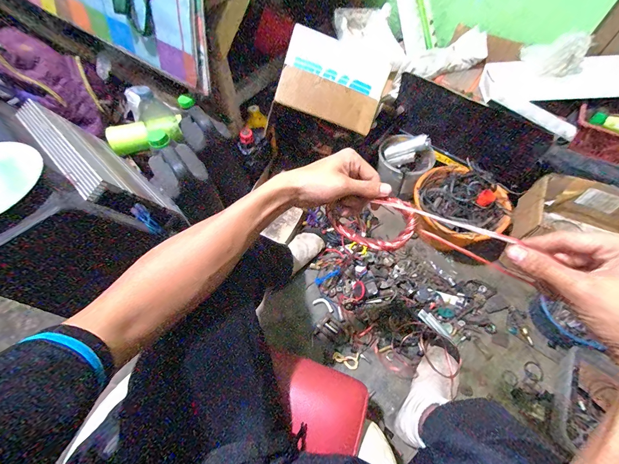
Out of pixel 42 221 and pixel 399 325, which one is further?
pixel 399 325

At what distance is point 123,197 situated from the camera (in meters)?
0.64

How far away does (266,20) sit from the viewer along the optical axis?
76.9 cm

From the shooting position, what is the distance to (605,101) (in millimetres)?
746

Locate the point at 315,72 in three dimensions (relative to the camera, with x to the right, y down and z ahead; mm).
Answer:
(16, -409, 722)

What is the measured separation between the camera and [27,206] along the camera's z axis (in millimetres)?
483

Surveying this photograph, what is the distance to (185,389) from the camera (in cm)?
43.5

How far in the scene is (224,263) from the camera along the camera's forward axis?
1.083 ft

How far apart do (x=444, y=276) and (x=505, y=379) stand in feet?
0.92

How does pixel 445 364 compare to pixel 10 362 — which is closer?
pixel 10 362

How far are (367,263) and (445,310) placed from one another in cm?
24.0

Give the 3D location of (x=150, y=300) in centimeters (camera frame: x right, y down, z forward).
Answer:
(-16.4, 7.1, 29.2)

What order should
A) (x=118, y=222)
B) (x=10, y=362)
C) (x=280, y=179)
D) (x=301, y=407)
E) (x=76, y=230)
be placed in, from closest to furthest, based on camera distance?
(x=10, y=362), (x=280, y=179), (x=301, y=407), (x=76, y=230), (x=118, y=222)

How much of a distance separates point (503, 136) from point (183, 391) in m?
0.94

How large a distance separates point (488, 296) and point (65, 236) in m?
1.03

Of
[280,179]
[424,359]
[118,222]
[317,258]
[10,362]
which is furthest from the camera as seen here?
[317,258]

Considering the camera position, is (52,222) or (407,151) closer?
(52,222)

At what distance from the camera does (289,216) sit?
0.95 m

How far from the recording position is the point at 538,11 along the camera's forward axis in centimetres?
82.7

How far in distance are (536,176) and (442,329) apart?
1.651 ft

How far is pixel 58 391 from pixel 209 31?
709 mm

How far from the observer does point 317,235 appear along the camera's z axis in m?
0.87

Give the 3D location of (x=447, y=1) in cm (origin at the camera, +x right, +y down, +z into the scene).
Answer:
(44.4, -74.2, 90.9)
